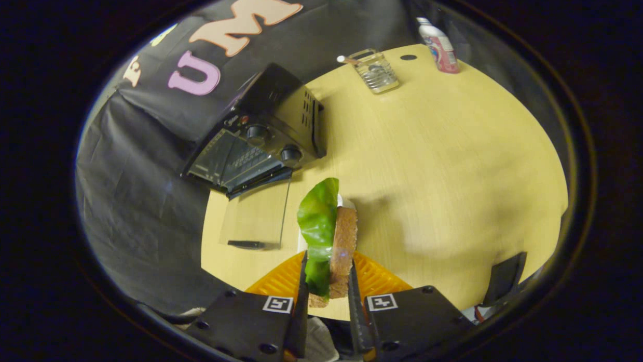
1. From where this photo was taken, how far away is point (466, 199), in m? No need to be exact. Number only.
0.15
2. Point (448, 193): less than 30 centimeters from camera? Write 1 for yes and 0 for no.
1
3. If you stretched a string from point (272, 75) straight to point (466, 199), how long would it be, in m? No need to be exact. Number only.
0.41
